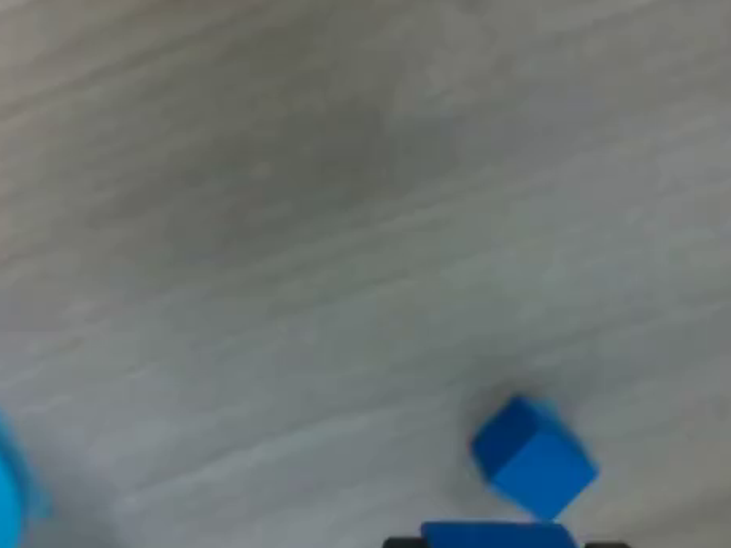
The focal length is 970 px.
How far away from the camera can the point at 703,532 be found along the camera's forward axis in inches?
13.66

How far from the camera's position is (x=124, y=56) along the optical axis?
26.7 cm

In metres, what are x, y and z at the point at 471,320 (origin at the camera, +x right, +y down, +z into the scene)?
(0.033, 0.015, 0.308)

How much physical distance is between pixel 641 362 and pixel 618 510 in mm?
56

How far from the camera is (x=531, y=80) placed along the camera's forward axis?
282mm

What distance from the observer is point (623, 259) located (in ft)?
1.004

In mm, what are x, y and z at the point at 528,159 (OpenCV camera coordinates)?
(48, -34, 291)

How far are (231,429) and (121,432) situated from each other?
0.035 meters

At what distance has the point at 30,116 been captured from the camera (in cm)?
27.0

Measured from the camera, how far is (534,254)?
30.2cm

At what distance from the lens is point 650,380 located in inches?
12.69

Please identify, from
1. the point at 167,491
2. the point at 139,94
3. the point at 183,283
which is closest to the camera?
the point at 139,94

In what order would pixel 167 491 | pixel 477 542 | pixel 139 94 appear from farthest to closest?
pixel 167 491, pixel 139 94, pixel 477 542

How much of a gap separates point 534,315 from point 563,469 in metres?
0.048

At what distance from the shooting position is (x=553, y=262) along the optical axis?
0.304m

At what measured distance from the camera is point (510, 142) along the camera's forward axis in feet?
0.945

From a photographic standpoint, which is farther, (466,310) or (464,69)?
(466,310)

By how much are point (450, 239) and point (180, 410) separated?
102 mm

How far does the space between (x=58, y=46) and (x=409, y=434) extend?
0.162 metres

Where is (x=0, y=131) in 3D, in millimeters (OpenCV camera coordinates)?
(-103, -41, 271)

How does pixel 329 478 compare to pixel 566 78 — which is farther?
pixel 329 478

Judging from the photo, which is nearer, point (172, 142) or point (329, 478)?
point (172, 142)

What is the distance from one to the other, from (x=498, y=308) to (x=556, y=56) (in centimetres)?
7.9
